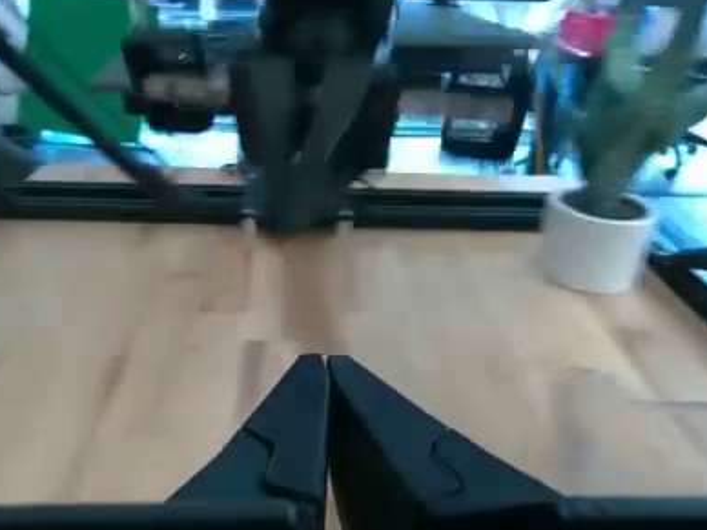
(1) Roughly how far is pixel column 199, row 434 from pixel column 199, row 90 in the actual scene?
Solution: 231 mm.
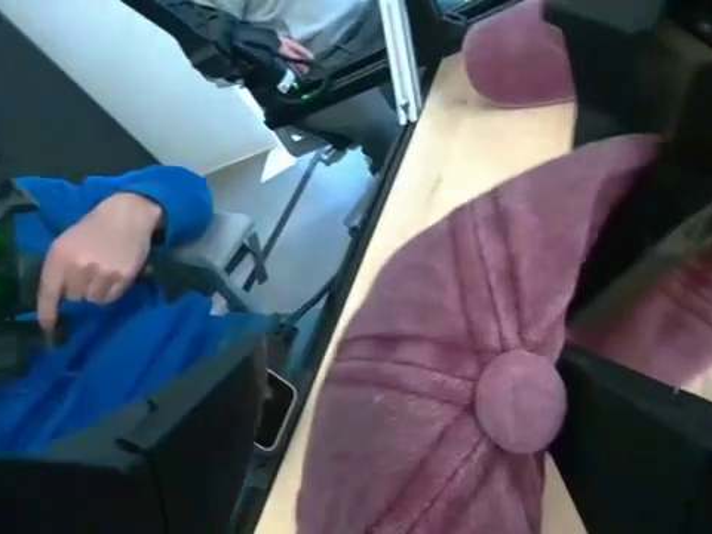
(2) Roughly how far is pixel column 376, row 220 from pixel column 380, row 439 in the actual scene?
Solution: 328 mm.
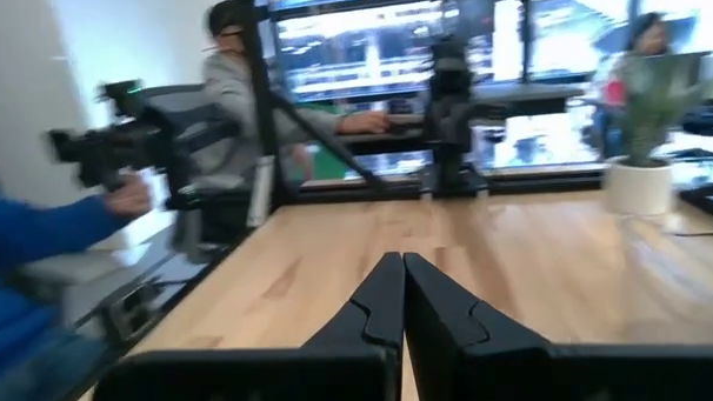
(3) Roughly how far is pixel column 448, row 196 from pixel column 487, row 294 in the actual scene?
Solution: 297 mm.
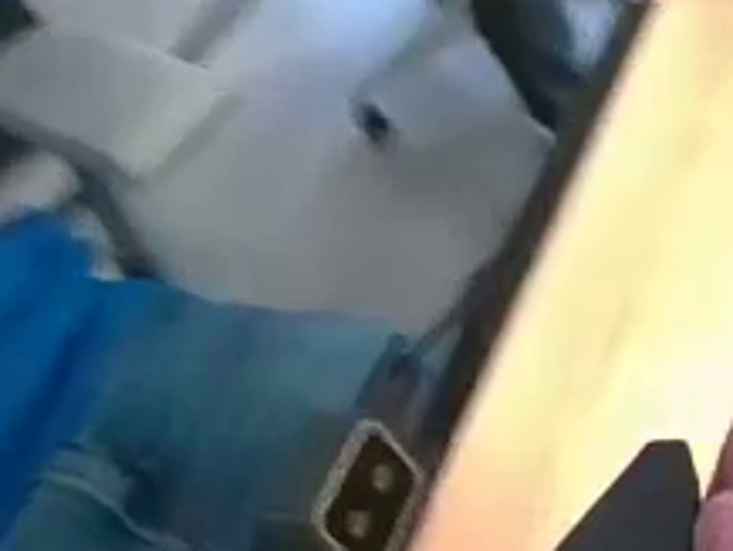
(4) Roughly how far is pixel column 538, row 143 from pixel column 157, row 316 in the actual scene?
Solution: 1102 mm.
